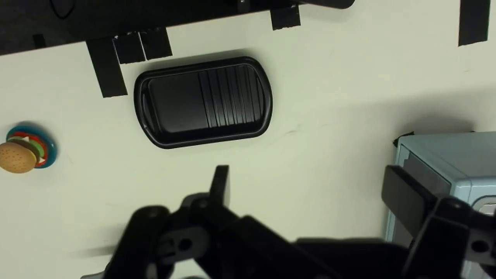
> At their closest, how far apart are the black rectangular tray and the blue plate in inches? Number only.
7.9
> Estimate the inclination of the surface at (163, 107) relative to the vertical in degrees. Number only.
90
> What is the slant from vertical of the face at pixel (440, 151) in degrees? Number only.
1
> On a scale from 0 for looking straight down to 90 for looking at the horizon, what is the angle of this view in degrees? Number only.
22
